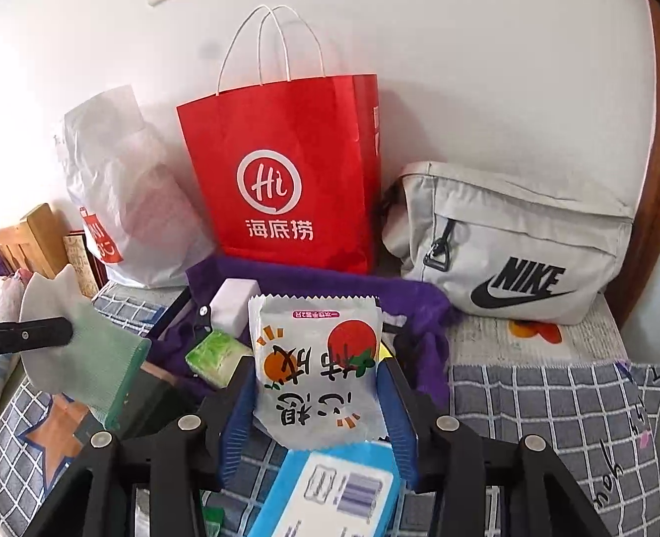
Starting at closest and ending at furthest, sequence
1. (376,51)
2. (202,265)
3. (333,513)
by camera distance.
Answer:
1. (333,513)
2. (376,51)
3. (202,265)

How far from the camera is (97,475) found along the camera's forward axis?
0.140 ft

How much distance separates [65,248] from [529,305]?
3.790ft

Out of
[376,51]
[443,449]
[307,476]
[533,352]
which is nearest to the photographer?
[443,449]

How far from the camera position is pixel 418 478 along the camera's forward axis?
0.06 metres

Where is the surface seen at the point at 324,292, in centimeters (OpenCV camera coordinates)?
(-0.7, 3.1, 40.1)

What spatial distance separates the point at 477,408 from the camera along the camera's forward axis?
0.845 ft

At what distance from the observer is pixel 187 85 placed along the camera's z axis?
40.0 centimetres

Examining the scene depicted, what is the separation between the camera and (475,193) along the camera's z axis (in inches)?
11.91

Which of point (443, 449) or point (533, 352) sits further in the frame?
point (533, 352)

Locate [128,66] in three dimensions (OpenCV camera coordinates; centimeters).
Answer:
(-36.8, -38.6, 38.4)

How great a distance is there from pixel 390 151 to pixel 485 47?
21.3cm

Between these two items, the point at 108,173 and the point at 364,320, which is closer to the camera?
the point at 364,320

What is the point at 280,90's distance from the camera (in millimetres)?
281

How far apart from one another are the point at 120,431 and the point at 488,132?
555 mm

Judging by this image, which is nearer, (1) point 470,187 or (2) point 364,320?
(2) point 364,320

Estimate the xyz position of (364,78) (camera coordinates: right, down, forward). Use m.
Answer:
(0.040, -0.211, 0.291)

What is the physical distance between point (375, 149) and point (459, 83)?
15.7cm

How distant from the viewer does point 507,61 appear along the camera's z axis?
288 millimetres

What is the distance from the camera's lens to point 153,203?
375mm

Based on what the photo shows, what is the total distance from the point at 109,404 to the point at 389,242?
1.128ft

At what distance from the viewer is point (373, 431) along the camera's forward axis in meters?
0.11

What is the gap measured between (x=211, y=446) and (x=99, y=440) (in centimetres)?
3.2
